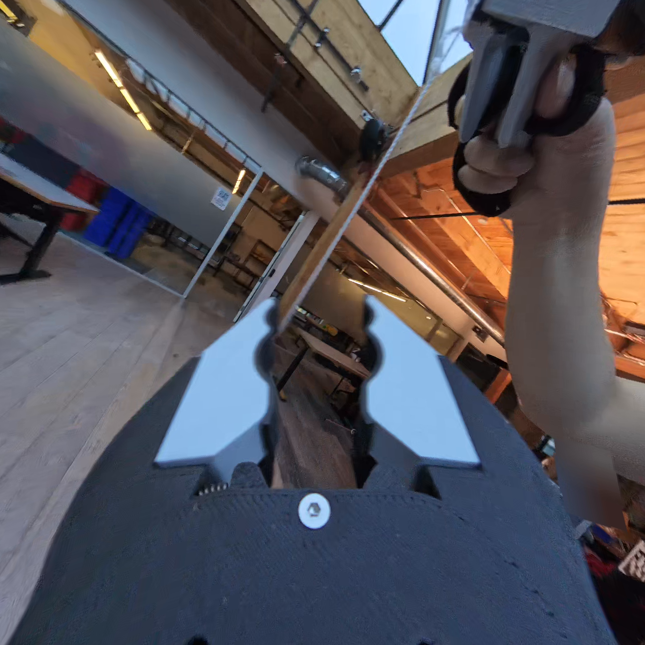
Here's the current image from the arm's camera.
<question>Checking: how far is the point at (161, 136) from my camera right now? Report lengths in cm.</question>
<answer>384.3 centimeters, roughly.</answer>
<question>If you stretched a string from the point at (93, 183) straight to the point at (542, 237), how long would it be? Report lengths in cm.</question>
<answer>Roughly 530.1 centimeters in a straight line.</answer>
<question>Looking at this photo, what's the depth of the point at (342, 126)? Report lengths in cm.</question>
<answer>Somewhere near 388.3 centimeters.</answer>
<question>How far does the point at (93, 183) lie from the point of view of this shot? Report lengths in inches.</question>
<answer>The point at (93, 183) sits about 150.2 inches away.</answer>
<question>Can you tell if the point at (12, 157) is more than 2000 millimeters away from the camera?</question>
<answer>yes</answer>
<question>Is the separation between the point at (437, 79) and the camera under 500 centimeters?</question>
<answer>yes</answer>
